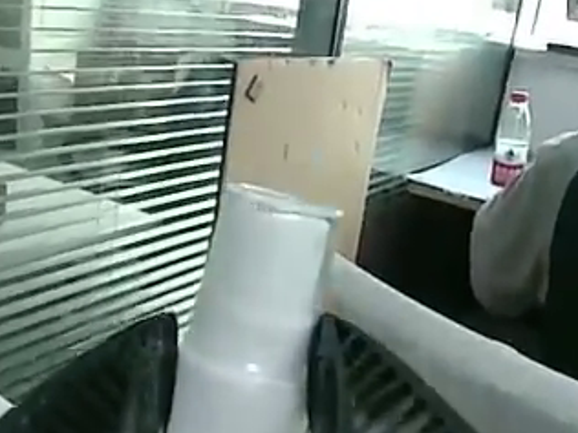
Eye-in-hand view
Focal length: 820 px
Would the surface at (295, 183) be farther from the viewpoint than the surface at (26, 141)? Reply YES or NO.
YES
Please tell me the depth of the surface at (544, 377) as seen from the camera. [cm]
44.5 cm from the camera.
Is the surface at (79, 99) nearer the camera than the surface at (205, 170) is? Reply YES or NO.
YES
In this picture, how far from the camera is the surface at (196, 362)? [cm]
Looks like 12.8 cm.
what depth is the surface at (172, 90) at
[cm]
Close to 98.8 cm.
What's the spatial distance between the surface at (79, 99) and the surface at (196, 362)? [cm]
Close to 80.4 cm.
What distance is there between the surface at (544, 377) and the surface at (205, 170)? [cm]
About 69.1 cm apart.
